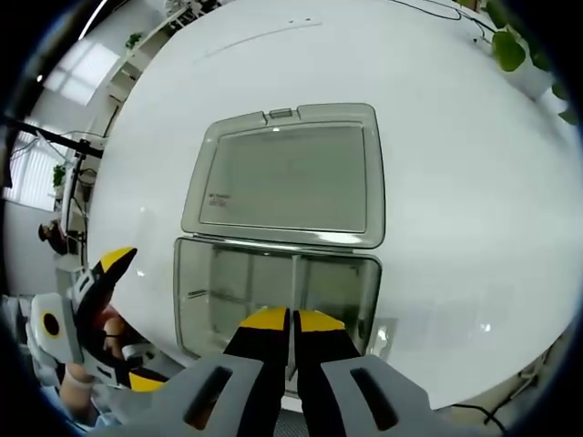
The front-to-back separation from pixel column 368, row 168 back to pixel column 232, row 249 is 5.3 centimetres.
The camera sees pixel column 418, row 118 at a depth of 14.1 centimetres.
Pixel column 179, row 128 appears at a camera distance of 23.7 centimetres.
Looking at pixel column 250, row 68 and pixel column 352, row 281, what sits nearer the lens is pixel column 352, row 281.
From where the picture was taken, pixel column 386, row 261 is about 14.0 centimetres away.
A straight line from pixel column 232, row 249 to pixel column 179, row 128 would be 21.7 centimetres long.
